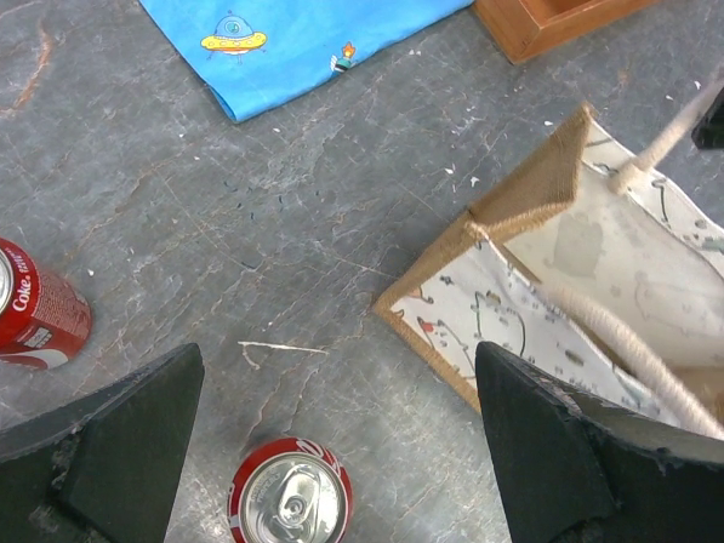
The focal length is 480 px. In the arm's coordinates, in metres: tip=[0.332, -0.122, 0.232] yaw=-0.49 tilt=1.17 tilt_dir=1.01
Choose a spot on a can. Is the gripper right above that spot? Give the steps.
Can: pixel (13, 312)
Spot straight below the gripper: (294, 397)
Error right in the image ≈ -0.149 m
Error up in the image ≈ 0.034 m
Image right, in the arm's axes = (cos(yaw), sin(yaw)) = (cos(-0.49), sin(-0.49)) = (0.882, -0.471)
Image up, in the arm's axes = (-sin(yaw), cos(yaw)) = (0.471, 0.882)
Move = error right × image right + error up × image up = -0.149 × (0.882, -0.471) + 0.034 × (0.471, 0.882) = (-0.115, 0.100) m
Target = tip + move = (0.332, -0.122) + (-0.115, 0.100) = (0.217, -0.022) m
Distance to move = √((-0.115)² + 0.100²) = 0.152 m
Lined up (within 0.02 m)? 0.152 ≥ 0.02, so no
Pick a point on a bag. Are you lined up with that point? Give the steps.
Bag: pixel (628, 259)
Spot straight below the gripper: (294, 397)
Error right in the image ≈ 0.206 m
Error up in the image ≈ 0.078 m
Image right, in the arm's axes = (cos(yaw), sin(yaw)) = (cos(-0.49), sin(-0.49)) = (0.882, -0.471)
Image up, in the arm's axes = (-sin(yaw), cos(yaw)) = (0.471, 0.882)
Move = error right × image right + error up × image up = 0.206 × (0.882, -0.471) + 0.078 × (0.471, 0.882) = (0.218, -0.028) m
Target = tip + move = (0.332, -0.122) + (0.218, -0.028) = (0.550, -0.150) m
Distance to move = √(0.218² + (-0.028)²) = 0.220 m
Lined up (within 0.02 m)? 0.220 ≥ 0.02, so no
